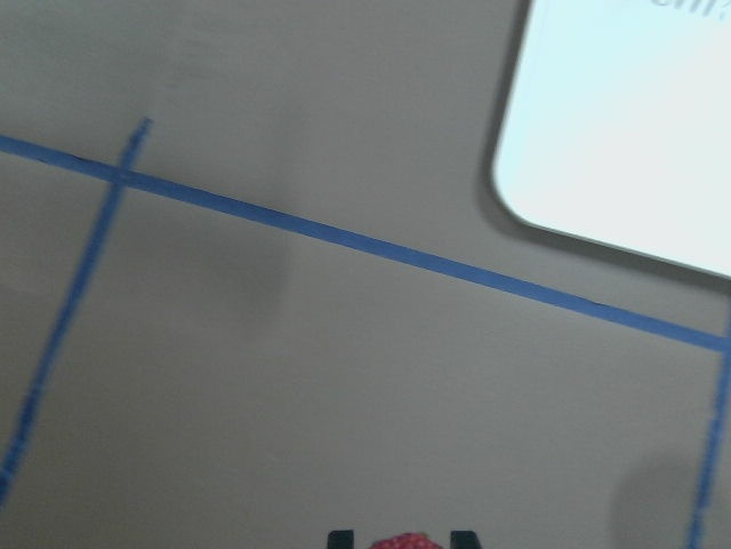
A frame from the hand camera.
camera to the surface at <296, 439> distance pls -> 0.311 meters
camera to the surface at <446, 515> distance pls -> 0.312 meters
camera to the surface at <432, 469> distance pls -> 0.315 meters
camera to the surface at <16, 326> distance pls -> 0.305 meters
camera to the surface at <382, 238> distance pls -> 0.331 meters
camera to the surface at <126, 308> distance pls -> 0.312 meters
